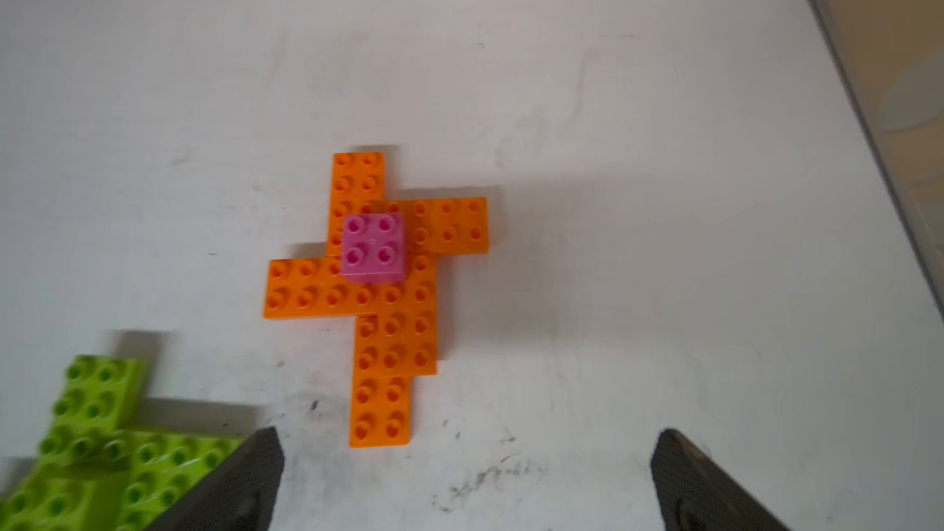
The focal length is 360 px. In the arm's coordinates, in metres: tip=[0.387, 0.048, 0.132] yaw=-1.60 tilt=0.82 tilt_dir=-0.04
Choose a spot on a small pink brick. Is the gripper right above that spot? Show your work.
Small pink brick: at (372, 248)
Going straight down, the gripper lands at: (466, 421)
Offset right in the picture: about -0.052 m
Offset up in the picture: about 0.082 m
Picture right, in the arm's axes = (cos(yaw), sin(yaw)) = (cos(-1.60), sin(-1.60)) = (-0.029, -1.000)
Picture up, in the arm's axes = (-sin(yaw), cos(yaw)) = (1.000, -0.029)
Move = offset right * picture right + offset up * picture up = -0.052 * (-0.029, -1.000) + 0.082 * (1.000, -0.029) = (0.084, 0.050) m
Target = tip + move = (0.387, 0.048) + (0.084, 0.050) = (0.471, 0.098) m
Length of the move = sqrt(0.084^2 + 0.050^2) = 0.098 m
Lined up (within 0.02 m)? 0.098 >= 0.02, so no
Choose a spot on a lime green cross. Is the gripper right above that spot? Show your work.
Lime green cross: at (80, 470)
Going straight down, the gripper lands at: (466, 421)
Offset right in the picture: about -0.190 m
Offset up in the picture: about -0.022 m
Picture right, in the arm's axes = (cos(yaw), sin(yaw)) = (cos(-1.60), sin(-1.60)) = (-0.029, -1.000)
Picture up, in the arm's axes = (-sin(yaw), cos(yaw)) = (1.000, -0.029)
Move = offset right * picture right + offset up * picture up = -0.190 * (-0.029, -1.000) + (-0.022) * (1.000, -0.029) = (-0.016, 0.191) m
Target = tip + move = (0.387, 0.048) + (-0.016, 0.191) = (0.371, 0.239) m
Length of the move = sqrt((-0.016)^2 + 0.191^2) = 0.192 m
Lined up (within 0.02 m)? 0.192 >= 0.02, so no
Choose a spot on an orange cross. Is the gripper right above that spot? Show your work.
Orange cross: at (389, 324)
Going straight down, the gripper lands at: (466, 421)
Offset right in the picture: about -0.043 m
Offset up in the picture: about 0.047 m
Picture right, in the arm's axes = (cos(yaw), sin(yaw)) = (cos(-1.60), sin(-1.60)) = (-0.029, -1.000)
Picture up, in the arm's axes = (-sin(yaw), cos(yaw)) = (1.000, -0.029)
Move = offset right * picture right + offset up * picture up = -0.043 * (-0.029, -1.000) + 0.047 * (1.000, -0.029) = (0.048, 0.042) m
Target = tip + move = (0.387, 0.048) + (0.048, 0.042) = (0.435, 0.090) m
Length of the move = sqrt(0.048^2 + 0.042^2) = 0.064 m
Lined up (within 0.02 m)? 0.064 >= 0.02, so no
